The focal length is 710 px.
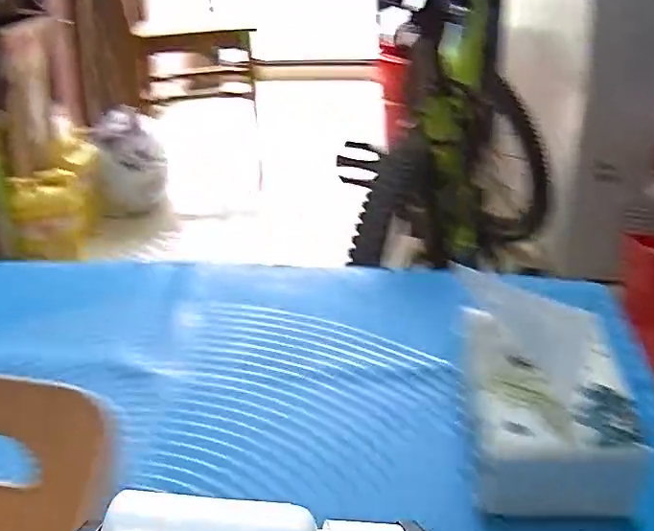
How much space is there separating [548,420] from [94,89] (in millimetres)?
1871

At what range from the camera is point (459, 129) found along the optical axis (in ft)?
3.280

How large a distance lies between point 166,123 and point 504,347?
2270 millimetres

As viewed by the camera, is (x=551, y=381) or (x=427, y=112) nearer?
(x=551, y=381)

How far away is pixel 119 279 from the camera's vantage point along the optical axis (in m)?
0.589

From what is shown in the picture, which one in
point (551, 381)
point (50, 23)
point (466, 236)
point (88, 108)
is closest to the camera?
point (551, 381)

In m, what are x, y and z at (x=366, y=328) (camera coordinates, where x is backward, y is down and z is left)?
(-0.527, 0.046, -0.029)

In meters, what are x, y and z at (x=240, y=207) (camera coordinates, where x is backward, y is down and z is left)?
(-1.906, -0.156, 0.229)

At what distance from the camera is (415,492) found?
38.1 centimetres

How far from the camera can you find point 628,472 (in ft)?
1.116

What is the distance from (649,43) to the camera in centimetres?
126.2

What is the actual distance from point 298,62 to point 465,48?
2139mm

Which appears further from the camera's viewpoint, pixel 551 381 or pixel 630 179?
pixel 630 179

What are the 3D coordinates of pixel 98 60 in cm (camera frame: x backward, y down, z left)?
(-193.9, -60.5, 63.8)

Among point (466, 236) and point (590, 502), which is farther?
point (466, 236)

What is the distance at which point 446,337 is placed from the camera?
51.7 centimetres

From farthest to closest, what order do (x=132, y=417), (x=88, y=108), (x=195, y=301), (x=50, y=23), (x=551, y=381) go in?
(x=88, y=108)
(x=50, y=23)
(x=195, y=301)
(x=132, y=417)
(x=551, y=381)

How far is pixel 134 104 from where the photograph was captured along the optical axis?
1996mm

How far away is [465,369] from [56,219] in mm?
1264

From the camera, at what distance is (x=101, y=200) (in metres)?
1.781

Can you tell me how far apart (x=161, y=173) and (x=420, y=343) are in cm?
143.9

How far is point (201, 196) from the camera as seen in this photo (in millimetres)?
1967

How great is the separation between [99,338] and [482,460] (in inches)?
11.76
